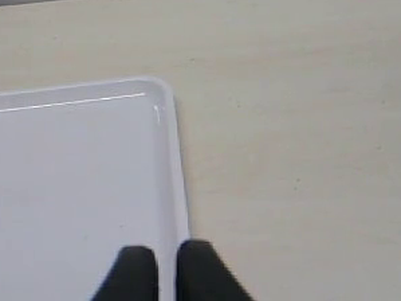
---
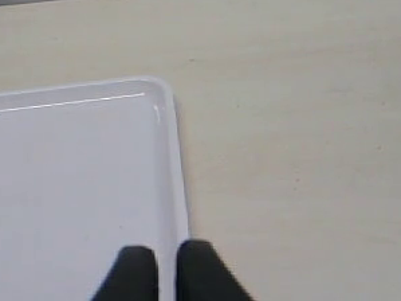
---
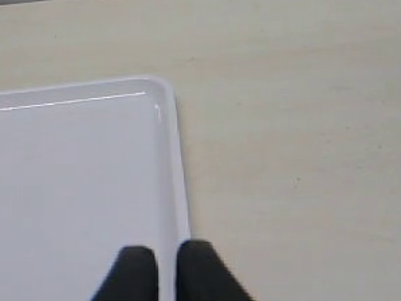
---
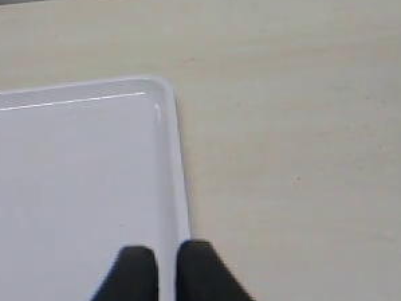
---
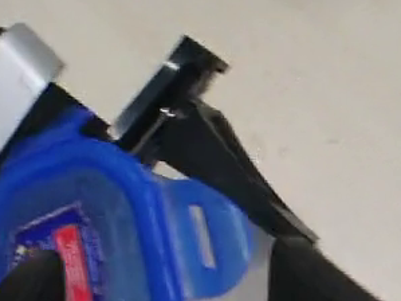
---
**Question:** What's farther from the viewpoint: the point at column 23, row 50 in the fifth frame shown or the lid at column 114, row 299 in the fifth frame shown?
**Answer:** the point at column 23, row 50 in the fifth frame shown

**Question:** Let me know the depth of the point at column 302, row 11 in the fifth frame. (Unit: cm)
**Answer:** about 43 cm

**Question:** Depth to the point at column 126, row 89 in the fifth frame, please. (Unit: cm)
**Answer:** about 43 cm

